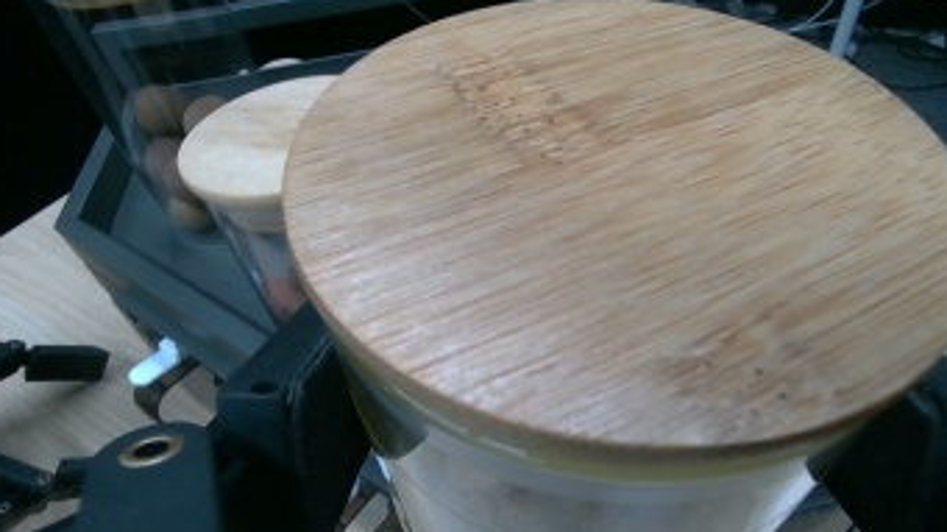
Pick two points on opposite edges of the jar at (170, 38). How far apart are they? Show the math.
Actual size ~ 6.2 cm
Opposite edges: (86, 93), (224, 4)
Size in the image = sqrt((224 - 86)**2 + (93 - 4)**2) = 164 px
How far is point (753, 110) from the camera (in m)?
0.07
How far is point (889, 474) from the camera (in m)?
0.07
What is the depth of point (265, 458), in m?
0.07
